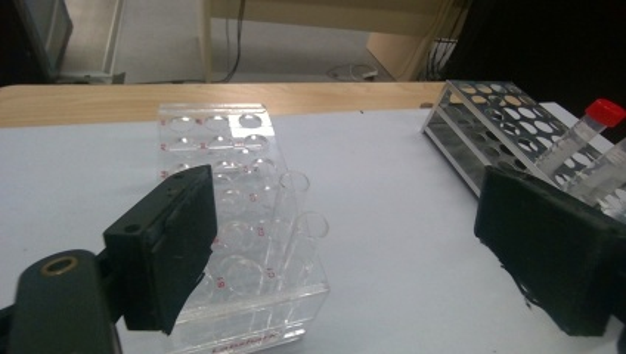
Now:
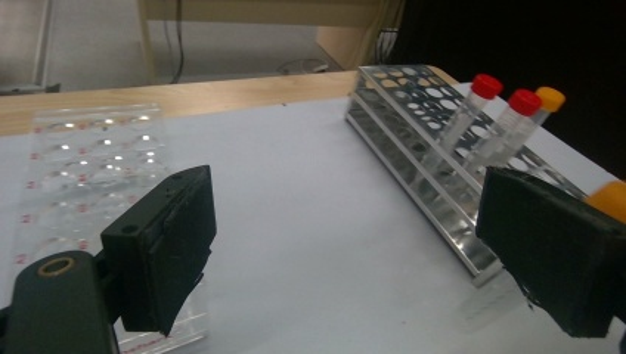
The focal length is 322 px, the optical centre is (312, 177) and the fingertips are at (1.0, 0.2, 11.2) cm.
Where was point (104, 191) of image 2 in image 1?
[224, 186]
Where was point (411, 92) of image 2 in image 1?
[502, 110]
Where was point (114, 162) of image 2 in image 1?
[229, 159]
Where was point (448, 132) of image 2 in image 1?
[547, 155]
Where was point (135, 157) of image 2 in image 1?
[247, 155]
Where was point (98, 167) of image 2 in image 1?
[215, 163]
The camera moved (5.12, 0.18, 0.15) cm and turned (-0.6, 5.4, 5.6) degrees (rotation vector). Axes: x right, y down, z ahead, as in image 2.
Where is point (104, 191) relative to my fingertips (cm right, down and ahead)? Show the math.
In image 1: (224, 186)
Lens distortion: small
With the camera's turn undone = (224, 186) rotated by (0.6, -5.4, -5.6) degrees = (192, 193)
Parallax in x = 192 − 104 = 88 px
Pixels from centre = 192 − 312 = -120 px
Depth = (focal length × move right − pixels from centre × move ahead) ÷ parallax = (322 × 5.12 − (-120) × 0.15) ÷ 88 = (1648.64 − (-18)) ÷ 88 = 1666.64 ÷ 88 = 18.9 cm
Right of the camera = (x − centre x) × depth ÷ focal length = (104 − 312) × 18.9 ÷ 322 = -12.2 cm
Down from the camera = (y − centre y) × depth ÷ focal length = (191 − 177) × 18.9 ÷ 322 = 0.8 cm
From the fingertips = (right, down, depth) − fingertips = (-12.2, 0.8, 18.9) − (1.0, 0.2, 11.2) = (-13.2, 0.6, 7.7) cm
If I closed now, would that point be between the fingertips? no
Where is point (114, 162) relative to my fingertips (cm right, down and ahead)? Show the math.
In image 1: (229, 159)
Lens distortion: small
With the camera's turn undone = (229, 159) rotated by (0.6, -5.4, -5.6) degrees = (194, 165)
Parallax in x = 194 − 114 = 80 px
Pixels from centre = 194 − 312 = -118 px
Depth = (focal length × move right − pixels from centre × move ahead) ÷ parallax = (322 × 5.12 − (-118) × 0.15) ÷ 80 = (1648.64 − (-17.7)) ÷ 80 = 1666.34 ÷ 80 = 20.8 cm
Right of the camera ≈ -12.9 cm
Down from the camera ≈ -0.9 cm
From the fingertips = (right, down, depth) − fingertips = (-12.9, -0.9, 20.8) − (1.0, 0.2, 11.2) = (-13.9, -1.1, 9.6) cm
If I closed now, would that point be between the fingertips? no
